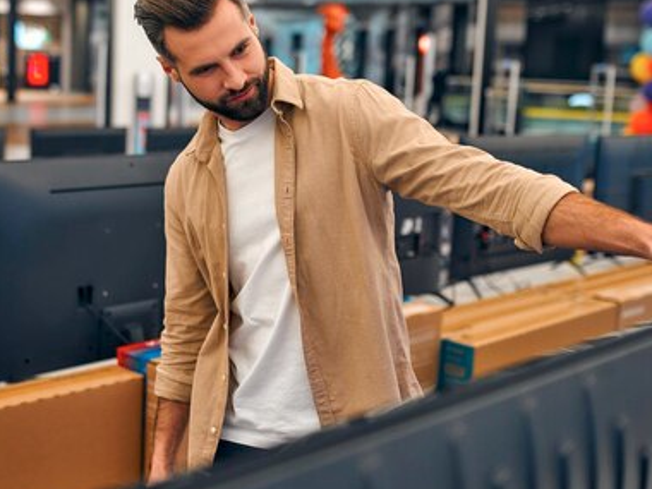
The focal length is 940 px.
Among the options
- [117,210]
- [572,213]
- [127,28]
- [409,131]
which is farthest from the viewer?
[127,28]

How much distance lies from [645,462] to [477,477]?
23 cm

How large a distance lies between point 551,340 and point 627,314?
0.49m

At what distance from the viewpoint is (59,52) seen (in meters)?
27.8

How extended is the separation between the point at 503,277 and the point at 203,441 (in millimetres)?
3081

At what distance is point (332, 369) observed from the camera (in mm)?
1477

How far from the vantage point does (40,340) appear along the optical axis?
1884mm

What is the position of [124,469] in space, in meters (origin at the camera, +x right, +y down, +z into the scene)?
(-0.41, 0.46, 1.91)

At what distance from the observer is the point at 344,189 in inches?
57.7

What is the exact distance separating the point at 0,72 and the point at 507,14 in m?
15.9

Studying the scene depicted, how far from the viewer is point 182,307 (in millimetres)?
1624

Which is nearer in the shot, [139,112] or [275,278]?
[275,278]

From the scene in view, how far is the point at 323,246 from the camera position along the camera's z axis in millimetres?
1459

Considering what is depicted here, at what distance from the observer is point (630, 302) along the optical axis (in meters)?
3.15

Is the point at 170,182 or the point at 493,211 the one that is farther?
the point at 170,182

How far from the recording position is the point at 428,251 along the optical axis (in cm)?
286

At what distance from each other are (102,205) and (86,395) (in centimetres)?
40

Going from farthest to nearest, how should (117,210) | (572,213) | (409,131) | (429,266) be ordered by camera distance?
(429,266)
(117,210)
(409,131)
(572,213)

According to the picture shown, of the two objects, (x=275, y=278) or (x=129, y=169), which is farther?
(x=129, y=169)

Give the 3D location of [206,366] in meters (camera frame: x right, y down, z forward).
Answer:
(-0.20, 0.20, 1.55)

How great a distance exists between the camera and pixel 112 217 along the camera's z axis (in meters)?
1.98

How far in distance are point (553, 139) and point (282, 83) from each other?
6.43ft

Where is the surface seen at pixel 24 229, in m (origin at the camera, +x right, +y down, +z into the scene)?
(-0.60, -0.03, 1.84)
